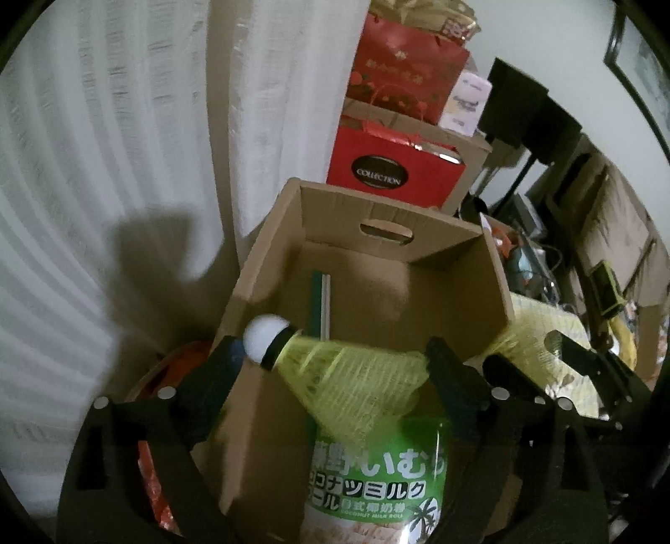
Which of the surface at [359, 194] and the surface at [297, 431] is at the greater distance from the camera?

the surface at [359, 194]

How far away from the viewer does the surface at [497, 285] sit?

0.214 m

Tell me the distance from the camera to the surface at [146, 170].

0.141 m

